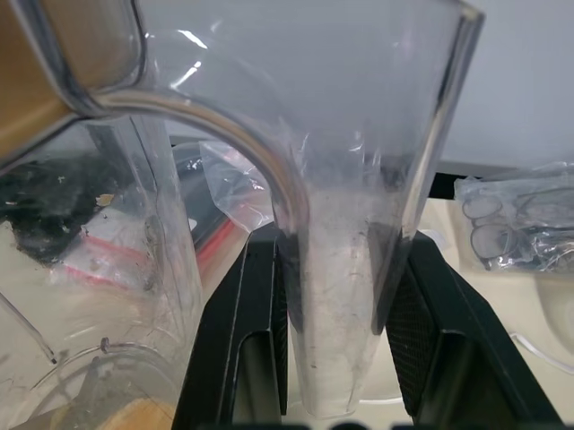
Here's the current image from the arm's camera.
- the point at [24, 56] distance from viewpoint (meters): 0.071
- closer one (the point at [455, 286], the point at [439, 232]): point at [455, 286]
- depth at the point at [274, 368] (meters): 0.063
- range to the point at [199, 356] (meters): 0.058
